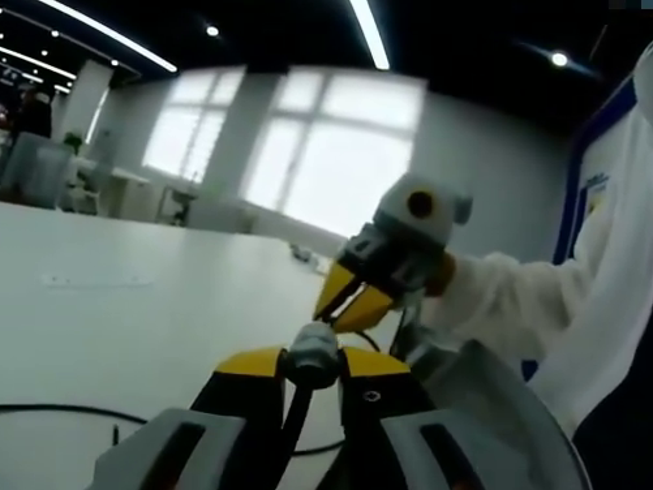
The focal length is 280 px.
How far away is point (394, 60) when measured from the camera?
2.336 metres

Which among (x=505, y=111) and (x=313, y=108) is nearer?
(x=505, y=111)

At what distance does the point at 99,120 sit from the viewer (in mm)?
3898

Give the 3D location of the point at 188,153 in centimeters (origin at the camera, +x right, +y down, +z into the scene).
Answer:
(-179.7, -117.9, 313.5)

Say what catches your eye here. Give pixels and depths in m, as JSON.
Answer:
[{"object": "gland", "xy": [313, 353], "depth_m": 0.100}]

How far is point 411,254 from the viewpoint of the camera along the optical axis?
0.254 metres

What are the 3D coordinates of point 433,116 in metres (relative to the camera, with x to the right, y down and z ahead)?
(1.026, -1.183, 2.262)

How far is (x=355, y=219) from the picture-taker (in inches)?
100.18

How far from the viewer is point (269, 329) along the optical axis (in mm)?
657

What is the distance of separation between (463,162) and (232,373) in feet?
8.476

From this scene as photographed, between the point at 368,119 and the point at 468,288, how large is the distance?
2.539m

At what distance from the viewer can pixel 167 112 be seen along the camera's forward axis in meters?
3.293

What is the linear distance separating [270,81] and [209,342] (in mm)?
3158

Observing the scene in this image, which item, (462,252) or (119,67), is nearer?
(462,252)

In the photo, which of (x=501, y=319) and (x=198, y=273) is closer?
(x=501, y=319)

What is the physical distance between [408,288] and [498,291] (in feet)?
0.581

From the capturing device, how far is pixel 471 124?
2153 mm

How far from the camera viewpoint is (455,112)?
7.191ft
